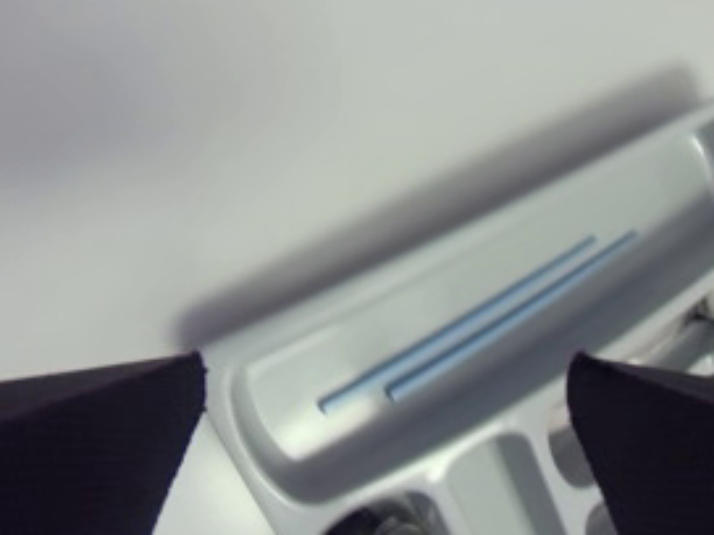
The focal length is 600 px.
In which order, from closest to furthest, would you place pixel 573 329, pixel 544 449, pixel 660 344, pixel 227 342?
1. pixel 227 342
2. pixel 544 449
3. pixel 573 329
4. pixel 660 344

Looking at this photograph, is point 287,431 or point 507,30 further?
point 507,30

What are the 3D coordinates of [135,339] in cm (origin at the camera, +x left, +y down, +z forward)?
(9.8, 3.3, 25.1)

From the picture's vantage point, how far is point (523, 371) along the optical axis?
281mm

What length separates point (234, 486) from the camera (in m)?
0.262

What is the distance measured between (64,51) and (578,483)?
322mm

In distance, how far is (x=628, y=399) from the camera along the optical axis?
0.268 ft

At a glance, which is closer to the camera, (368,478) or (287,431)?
(368,478)

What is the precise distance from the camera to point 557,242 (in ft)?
1.032

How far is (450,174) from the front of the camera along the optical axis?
29.6 cm

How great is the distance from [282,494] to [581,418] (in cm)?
17.0

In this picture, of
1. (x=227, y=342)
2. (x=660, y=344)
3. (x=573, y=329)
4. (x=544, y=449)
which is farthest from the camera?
(x=660, y=344)

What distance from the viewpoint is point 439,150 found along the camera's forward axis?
295 millimetres

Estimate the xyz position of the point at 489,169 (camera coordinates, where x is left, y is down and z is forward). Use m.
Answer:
(-0.069, -0.051, 0.303)

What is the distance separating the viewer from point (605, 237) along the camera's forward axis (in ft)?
1.066

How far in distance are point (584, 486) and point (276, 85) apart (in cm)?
24.6

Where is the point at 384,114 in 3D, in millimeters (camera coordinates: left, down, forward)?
(-13, -75, 286)

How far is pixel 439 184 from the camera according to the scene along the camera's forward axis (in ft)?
0.965

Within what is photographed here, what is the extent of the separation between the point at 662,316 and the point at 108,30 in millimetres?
304

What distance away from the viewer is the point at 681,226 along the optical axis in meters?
0.343

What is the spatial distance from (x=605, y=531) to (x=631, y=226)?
179mm

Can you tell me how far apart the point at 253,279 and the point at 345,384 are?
0.065 m
